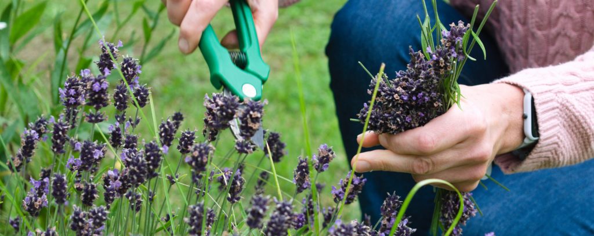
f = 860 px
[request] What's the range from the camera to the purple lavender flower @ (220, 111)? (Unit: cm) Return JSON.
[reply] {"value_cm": 70.3}
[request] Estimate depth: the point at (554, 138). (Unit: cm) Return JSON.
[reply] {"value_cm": 90.2}
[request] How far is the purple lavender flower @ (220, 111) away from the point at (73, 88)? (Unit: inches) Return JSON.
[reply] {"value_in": 5.9}
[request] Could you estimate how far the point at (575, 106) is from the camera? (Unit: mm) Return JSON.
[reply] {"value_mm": 911}
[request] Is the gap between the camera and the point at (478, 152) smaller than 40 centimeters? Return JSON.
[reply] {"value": false}
